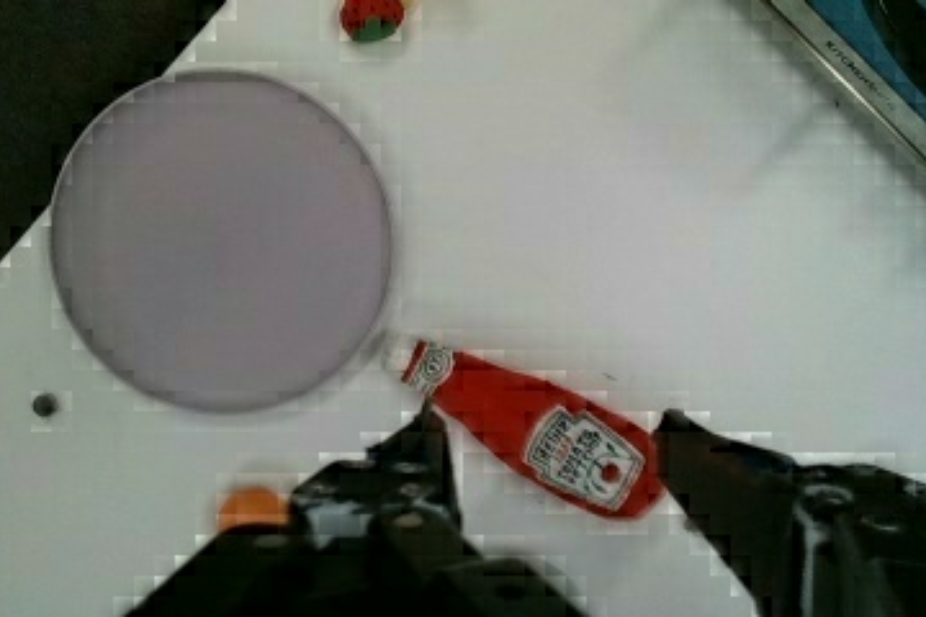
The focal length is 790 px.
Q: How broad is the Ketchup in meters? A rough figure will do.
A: 0.06
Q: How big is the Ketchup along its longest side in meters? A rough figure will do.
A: 0.21
